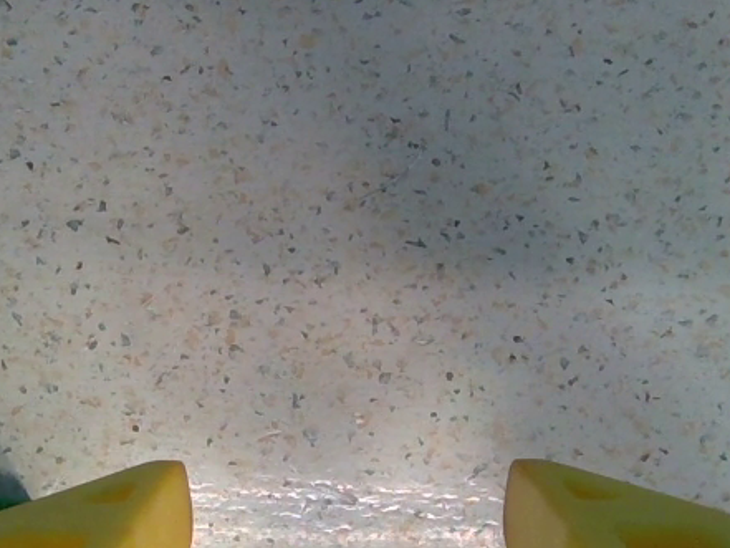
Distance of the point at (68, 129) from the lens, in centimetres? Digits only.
17.9
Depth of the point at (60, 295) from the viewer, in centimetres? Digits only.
18.3
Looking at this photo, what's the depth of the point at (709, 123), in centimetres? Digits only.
17.4
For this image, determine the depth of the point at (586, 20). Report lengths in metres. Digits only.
0.172
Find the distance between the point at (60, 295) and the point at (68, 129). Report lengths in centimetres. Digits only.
4.7
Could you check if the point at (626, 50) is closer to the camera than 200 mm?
yes
